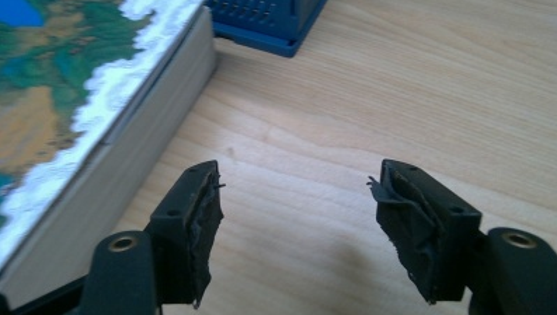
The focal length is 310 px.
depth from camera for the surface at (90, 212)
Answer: approx. 10.7 centimeters
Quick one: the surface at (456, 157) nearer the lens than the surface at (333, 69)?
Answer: yes
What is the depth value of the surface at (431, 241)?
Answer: approx. 7.1 centimeters
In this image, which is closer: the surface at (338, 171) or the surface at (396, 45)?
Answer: the surface at (338, 171)
